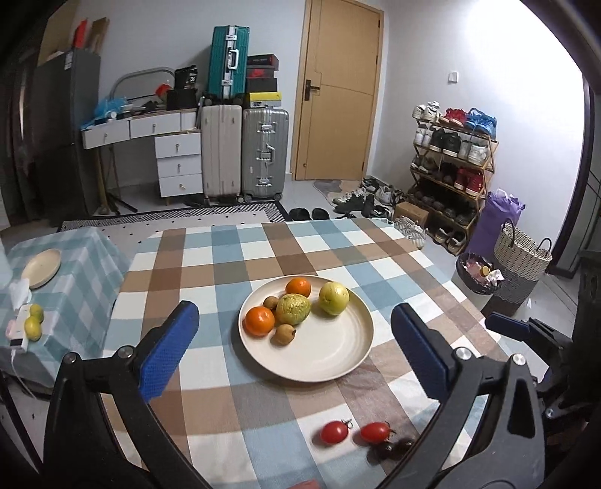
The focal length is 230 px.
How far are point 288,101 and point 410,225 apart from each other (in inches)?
62.04

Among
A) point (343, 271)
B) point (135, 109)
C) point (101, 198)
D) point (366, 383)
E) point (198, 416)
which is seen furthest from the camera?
point (101, 198)

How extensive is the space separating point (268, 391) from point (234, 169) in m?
1.643

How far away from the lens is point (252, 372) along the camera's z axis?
0.259m

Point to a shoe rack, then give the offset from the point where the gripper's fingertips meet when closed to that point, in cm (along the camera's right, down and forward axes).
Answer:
(451, 169), offset (117.3, -52.4, 125.5)

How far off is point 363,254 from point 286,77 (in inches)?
79.78

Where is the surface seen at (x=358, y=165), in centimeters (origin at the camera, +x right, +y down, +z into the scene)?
(76.7, -83.0, 260.0)

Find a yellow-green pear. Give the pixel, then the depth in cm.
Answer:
(334, 298), 33.4 cm

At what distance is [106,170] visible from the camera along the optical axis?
1547 mm

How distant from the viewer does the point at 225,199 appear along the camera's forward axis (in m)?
1.767

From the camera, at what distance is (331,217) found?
1.727 meters

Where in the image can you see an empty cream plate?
[41, 268]

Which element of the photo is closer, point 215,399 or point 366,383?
point 215,399

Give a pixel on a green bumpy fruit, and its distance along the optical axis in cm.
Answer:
[293, 309], 31.1 cm

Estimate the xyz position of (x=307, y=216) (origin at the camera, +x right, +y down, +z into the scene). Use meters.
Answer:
(0.088, -0.130, 1.619)

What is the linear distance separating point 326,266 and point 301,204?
1.464 metres

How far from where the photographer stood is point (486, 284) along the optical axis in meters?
0.670

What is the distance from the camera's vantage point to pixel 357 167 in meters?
2.612

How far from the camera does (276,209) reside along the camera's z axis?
5.752 feet

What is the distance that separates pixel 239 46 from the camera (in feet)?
3.978

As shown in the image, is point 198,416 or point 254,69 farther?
point 254,69
